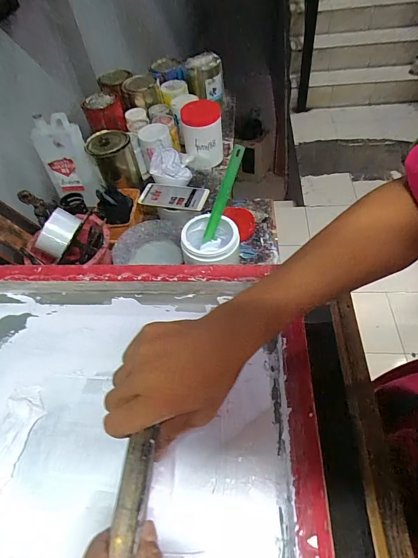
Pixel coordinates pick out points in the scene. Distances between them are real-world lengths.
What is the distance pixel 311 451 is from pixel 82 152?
731 mm

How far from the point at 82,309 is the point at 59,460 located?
0.623ft

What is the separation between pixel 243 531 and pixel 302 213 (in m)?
1.804

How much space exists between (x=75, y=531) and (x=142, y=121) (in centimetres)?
89.6

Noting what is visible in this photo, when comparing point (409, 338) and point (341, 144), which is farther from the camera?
point (341, 144)

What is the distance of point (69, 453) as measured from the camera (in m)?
0.350

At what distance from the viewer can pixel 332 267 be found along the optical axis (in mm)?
298

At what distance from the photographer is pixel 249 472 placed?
1.072ft

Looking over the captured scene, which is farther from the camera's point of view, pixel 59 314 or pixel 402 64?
pixel 402 64

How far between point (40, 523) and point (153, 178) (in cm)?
72.5

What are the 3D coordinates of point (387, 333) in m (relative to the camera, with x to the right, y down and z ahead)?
(0.763, 0.231, 1.385)

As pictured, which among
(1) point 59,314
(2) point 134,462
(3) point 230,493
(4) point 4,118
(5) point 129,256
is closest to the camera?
(2) point 134,462

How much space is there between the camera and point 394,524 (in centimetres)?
30.1

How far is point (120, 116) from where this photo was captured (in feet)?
2.986

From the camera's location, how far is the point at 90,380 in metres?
0.396

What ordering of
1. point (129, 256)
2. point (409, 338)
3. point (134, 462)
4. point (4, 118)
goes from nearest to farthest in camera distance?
point (134, 462) < point (129, 256) < point (4, 118) < point (409, 338)

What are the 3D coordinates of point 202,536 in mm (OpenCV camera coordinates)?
(-6, 239, 301)

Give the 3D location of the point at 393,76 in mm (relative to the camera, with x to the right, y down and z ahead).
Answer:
(1196, -1312, 2105)

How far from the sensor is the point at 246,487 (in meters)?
0.320

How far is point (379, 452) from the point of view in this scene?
12.95 inches

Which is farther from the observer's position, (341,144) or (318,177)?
(341,144)

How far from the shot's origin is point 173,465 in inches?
12.85

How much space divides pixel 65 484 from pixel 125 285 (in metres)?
0.239
